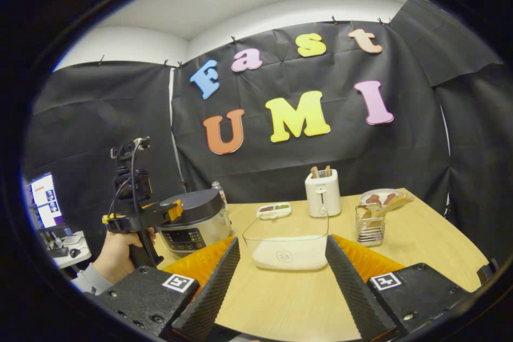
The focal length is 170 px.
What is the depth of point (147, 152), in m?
1.098
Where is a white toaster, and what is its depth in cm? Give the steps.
Location: (323, 185)
Endpoints: (306, 195), (339, 191)
Apparent size = sqrt((339 - 306)**2 + (195 - 191)**2) = 33 px
Real size ~ 12.6 cm
Depth = focal length * real size / apparent size = 170 * 12.6 / 33 = 64.9 cm
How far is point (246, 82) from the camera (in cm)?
102.7
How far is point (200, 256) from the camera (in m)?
0.107
